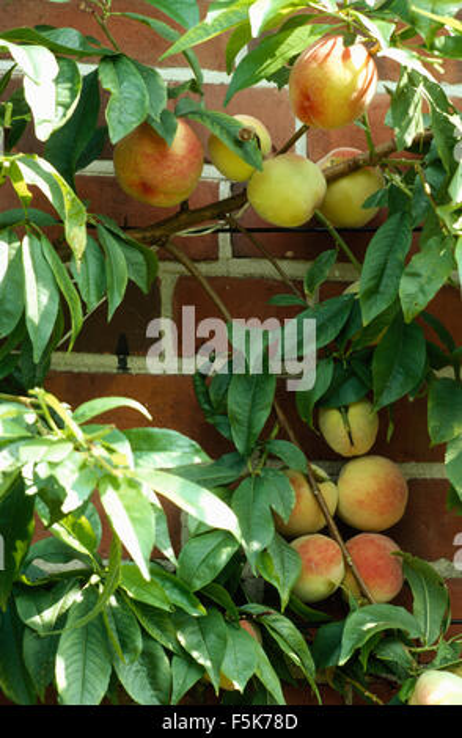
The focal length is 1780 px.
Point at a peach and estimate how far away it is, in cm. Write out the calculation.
Location: (332, 84)
Edge pixels: (302, 121), (363, 46)
Size in pixels = √((363 − 302)² + (121 − 46)²) = 97 px
Real size ≈ 7.1 cm
Depth = focal length × real size ÷ size in pixels = 1780 × 7.1 ÷ 97 = 130.3 cm
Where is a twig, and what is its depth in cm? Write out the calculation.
Location: (278, 413)
Edge pixels: (168, 241), (373, 602)
Size in pixels = √((373 − 168)² + (602 − 241)²) = 415 px
Real size ≈ 33.1 cm
Depth = focal length × real size ÷ size in pixels = 1780 × 33.1 ÷ 415 = 142.0 cm
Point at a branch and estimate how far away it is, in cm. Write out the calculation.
Location: (239, 198)
Edge pixels: (132, 236), (431, 135)
Size in pixels = √((431 − 132)² + (236 − 135)²) = 316 px
Real size ≈ 24.9 cm
Depth = focal length × real size ÷ size in pixels = 1780 × 24.9 ÷ 316 = 140.3 cm
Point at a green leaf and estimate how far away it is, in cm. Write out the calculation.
Location: (38, 294)
Edge pixels: (32, 234), (40, 358)
Size in pixels = √((40 − 32)² + (358 − 234)²) = 124 px
Real size ≈ 8.5 cm
Depth = focal length × real size ÷ size in pixels = 1780 × 8.5 ÷ 124 = 122.0 cm
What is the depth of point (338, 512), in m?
1.42
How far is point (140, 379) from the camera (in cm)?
141.8
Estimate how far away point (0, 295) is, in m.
1.23
